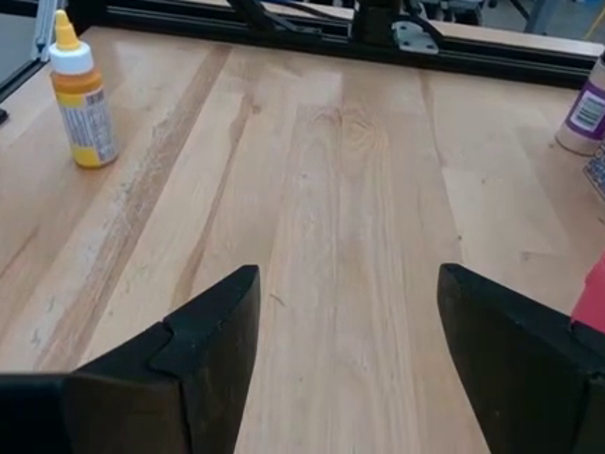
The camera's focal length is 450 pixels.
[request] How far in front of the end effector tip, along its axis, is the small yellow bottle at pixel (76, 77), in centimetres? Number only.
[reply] 23
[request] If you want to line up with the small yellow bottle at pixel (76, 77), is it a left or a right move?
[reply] left
